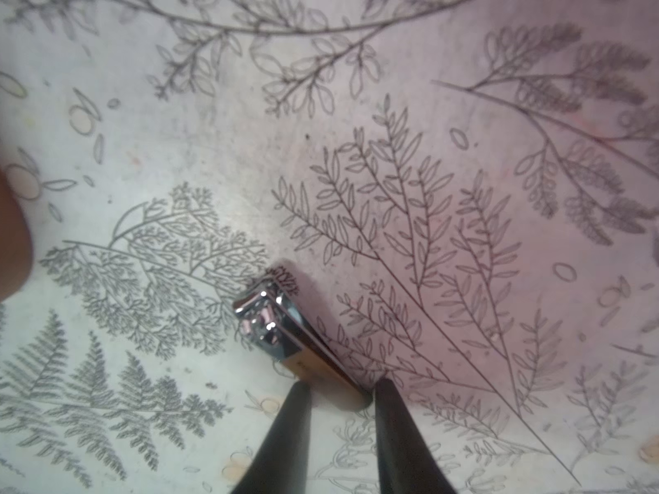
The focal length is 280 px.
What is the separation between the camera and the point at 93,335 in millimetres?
97

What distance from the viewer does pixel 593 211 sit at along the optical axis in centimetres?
6.9

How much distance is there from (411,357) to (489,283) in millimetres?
33

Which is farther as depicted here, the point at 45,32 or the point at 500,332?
the point at 500,332

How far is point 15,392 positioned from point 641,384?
0.224 m

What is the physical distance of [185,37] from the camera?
0.061 m

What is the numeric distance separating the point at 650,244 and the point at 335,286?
0.086 metres

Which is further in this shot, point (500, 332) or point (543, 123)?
point (500, 332)

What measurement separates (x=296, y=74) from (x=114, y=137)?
0.048 metres

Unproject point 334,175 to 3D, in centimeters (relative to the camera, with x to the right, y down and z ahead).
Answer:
(0.1, -1.7, 7.1)

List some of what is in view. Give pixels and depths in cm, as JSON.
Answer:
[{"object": "loose clipper", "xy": [269, 326], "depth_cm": 8.3}, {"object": "fern-print mat", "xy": [463, 128], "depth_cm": 6.4}]

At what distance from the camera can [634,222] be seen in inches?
2.72

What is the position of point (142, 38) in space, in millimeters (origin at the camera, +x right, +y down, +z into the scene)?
(-41, -43, 62)

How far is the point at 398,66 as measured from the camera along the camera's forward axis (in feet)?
0.198

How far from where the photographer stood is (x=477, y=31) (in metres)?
0.057

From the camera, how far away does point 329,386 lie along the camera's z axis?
0.309ft

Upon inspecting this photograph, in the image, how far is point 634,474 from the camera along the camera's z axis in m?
0.106

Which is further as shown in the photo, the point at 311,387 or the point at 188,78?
the point at 311,387
